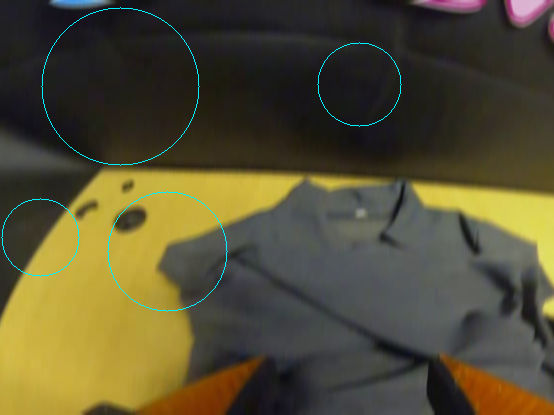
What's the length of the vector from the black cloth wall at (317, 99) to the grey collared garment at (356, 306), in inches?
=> 10.6
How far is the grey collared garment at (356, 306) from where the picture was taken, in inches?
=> 10.9
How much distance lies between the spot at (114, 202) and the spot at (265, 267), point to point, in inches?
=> 13.2
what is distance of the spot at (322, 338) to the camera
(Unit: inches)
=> 10.0
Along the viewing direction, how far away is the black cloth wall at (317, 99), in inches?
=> 14.2
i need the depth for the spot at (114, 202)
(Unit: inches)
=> 18.9
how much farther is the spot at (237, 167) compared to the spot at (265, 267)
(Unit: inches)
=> 8.3
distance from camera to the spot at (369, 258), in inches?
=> 13.5
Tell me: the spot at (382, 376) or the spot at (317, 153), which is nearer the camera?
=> spot at (382, 376)
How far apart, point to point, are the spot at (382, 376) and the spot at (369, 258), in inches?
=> 6.2
